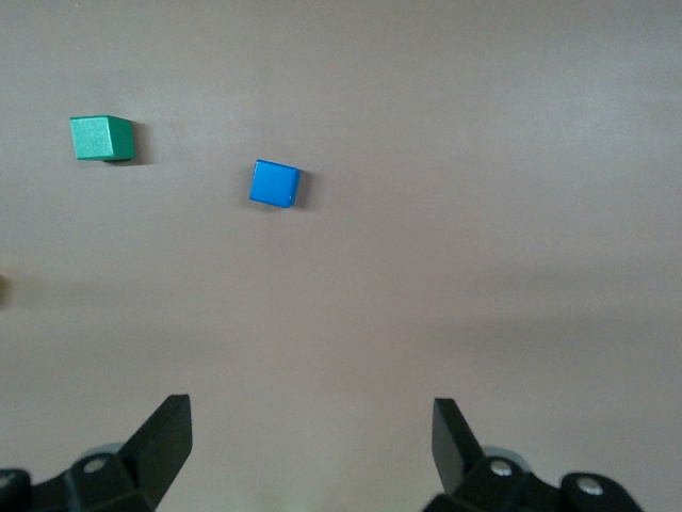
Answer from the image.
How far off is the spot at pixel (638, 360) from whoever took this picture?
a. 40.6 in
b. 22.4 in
b. 22.4 in
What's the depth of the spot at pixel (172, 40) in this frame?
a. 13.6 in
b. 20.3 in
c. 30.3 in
b. 20.3 in
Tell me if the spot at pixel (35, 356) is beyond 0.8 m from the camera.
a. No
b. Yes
a. No
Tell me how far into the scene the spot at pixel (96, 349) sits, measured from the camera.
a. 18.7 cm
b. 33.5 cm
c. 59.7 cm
c. 59.7 cm
